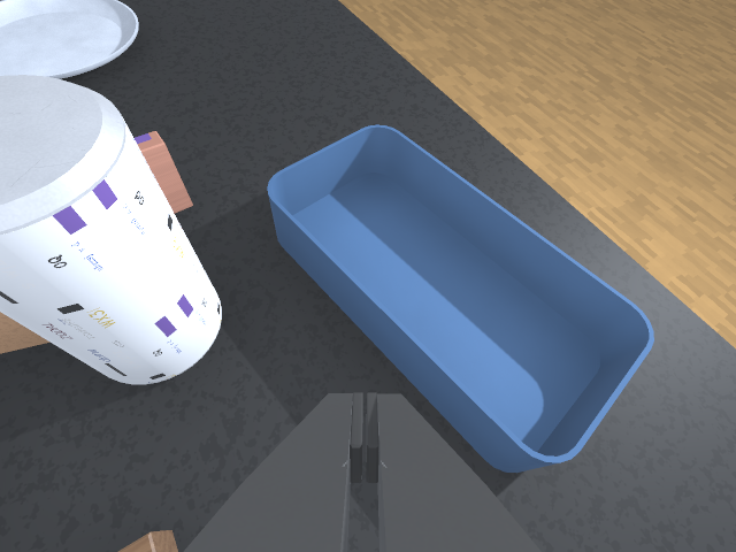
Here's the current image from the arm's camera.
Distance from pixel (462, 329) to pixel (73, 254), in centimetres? 18 cm
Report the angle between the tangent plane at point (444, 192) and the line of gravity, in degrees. 0 degrees
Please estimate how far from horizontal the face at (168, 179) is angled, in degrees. 90 degrees
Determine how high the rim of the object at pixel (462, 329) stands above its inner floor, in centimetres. 4 cm
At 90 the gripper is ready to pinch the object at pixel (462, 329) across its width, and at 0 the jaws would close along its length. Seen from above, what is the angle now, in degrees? 47 degrees
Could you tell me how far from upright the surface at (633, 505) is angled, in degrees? 90 degrees
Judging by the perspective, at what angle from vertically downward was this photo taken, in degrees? 33 degrees
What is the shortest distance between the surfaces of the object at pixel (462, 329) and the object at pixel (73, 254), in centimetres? 5 cm
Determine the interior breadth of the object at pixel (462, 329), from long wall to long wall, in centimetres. 9 cm
